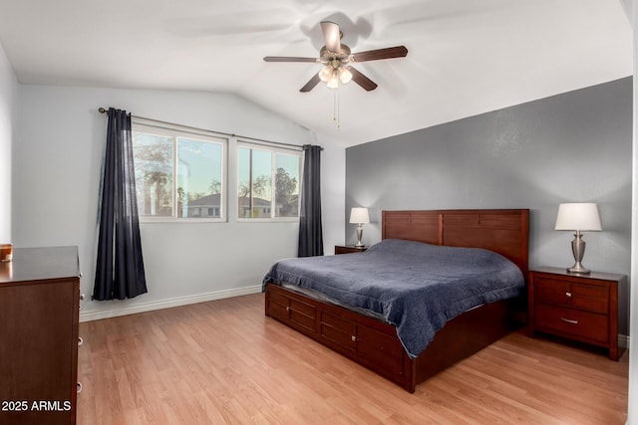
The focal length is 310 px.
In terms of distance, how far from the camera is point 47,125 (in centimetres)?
318

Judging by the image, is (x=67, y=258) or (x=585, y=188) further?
(x=585, y=188)

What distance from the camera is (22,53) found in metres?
2.51

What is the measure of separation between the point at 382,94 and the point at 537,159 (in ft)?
6.00

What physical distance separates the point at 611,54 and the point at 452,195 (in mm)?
1943

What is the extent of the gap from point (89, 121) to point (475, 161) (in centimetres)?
442

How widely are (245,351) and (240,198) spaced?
2.44 m

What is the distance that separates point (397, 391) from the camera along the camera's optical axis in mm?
2059

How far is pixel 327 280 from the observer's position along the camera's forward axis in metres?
2.76

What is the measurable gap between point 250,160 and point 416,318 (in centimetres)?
343

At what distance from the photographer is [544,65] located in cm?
281

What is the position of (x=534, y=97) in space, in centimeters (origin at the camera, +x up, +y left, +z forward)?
(121, -226, 326)

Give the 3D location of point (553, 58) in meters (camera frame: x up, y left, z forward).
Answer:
(1.34, -2.04, 2.71)

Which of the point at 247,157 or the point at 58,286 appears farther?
the point at 247,157

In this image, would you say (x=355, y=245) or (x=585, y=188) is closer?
(x=585, y=188)

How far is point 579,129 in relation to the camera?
302 cm

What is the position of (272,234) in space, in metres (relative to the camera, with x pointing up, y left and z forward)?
(-0.34, 0.72, 4.82)

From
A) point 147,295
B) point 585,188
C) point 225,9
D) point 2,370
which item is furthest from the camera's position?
point 147,295

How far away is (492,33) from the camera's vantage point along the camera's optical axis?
252 centimetres

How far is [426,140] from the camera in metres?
4.31

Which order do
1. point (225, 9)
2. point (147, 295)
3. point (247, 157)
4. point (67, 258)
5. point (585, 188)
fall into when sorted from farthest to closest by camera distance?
point (247, 157), point (147, 295), point (585, 188), point (225, 9), point (67, 258)

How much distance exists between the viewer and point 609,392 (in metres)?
2.05

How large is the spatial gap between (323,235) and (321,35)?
3251 millimetres
